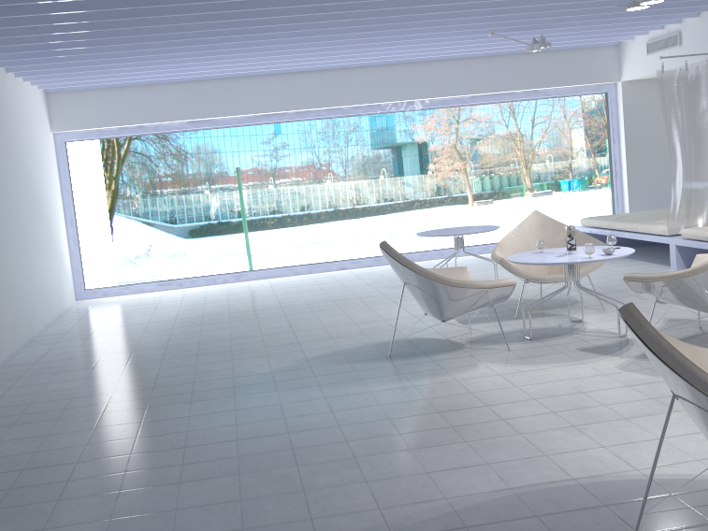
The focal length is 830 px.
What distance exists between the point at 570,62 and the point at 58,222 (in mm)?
6485

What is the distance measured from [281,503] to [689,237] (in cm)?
561

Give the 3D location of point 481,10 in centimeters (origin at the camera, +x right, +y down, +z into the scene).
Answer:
(112, -224, 731)

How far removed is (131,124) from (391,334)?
5022 millimetres

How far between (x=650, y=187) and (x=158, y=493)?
8894mm

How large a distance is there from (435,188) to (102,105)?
16.1 ft

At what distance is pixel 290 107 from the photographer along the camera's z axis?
992cm

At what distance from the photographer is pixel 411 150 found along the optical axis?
12.0 metres

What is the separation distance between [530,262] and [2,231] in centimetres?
443

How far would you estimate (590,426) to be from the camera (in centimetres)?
372

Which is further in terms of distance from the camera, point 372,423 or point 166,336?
point 166,336

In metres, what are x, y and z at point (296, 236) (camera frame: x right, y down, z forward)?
(-0.82, -0.41, 11.87)

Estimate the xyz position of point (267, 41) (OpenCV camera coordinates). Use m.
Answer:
(-0.81, -2.09, 7.73)

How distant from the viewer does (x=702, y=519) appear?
107 inches

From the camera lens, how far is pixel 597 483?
3087 millimetres

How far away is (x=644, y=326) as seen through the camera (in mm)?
2446

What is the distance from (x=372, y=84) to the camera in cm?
1005

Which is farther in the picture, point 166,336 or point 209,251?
point 209,251

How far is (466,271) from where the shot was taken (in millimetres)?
5934

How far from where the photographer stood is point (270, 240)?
1182 centimetres

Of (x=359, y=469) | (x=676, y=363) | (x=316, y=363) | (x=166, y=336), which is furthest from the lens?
(x=166, y=336)

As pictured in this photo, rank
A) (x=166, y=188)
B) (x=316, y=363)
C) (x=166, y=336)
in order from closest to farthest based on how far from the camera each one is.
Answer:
(x=316, y=363), (x=166, y=336), (x=166, y=188)

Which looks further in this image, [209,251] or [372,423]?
[209,251]
